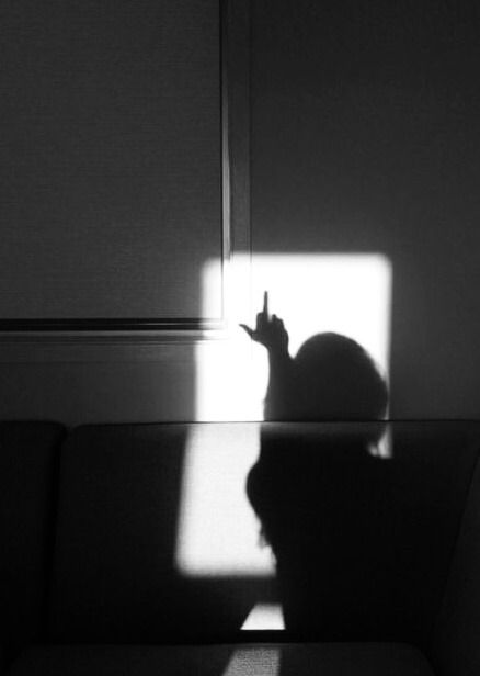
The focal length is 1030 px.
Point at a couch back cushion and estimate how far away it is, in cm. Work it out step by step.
Position in the image: (136, 540)
Endpoints: (114, 426), (153, 641)
Apparent span = √((153 − 114)² + (641 − 426)²) = 219 px
True span ≈ 50.0 cm
Depth = focal length × true span ÷ apparent span = 1030 × 50.0 ÷ 219 = 235.2 cm
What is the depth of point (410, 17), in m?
2.462
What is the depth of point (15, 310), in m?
2.512
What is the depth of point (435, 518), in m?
2.371
